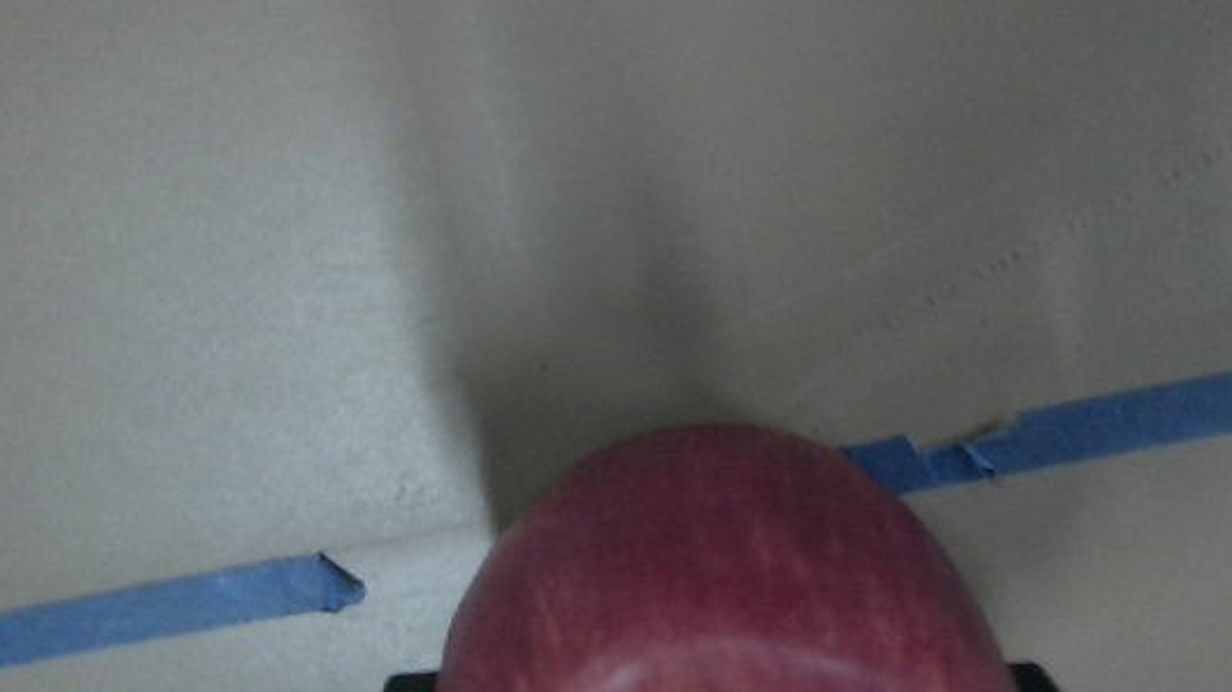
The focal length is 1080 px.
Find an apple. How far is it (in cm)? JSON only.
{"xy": [721, 667], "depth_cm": 10.4}
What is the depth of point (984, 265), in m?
0.150
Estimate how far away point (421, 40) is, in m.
0.143
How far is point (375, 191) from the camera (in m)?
0.149
